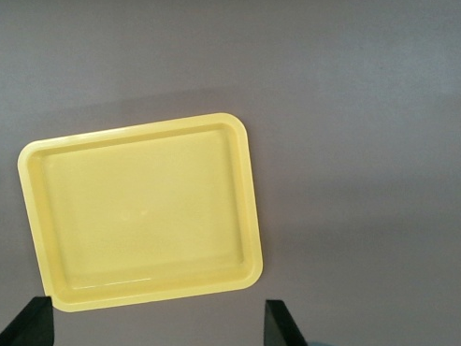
Does reaching the yellow tray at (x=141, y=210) mean moving the hand left or right?
left
fingertips to the yellow tray, forward component along the gripper's pointing direction only? [metres] Number only.
0.392
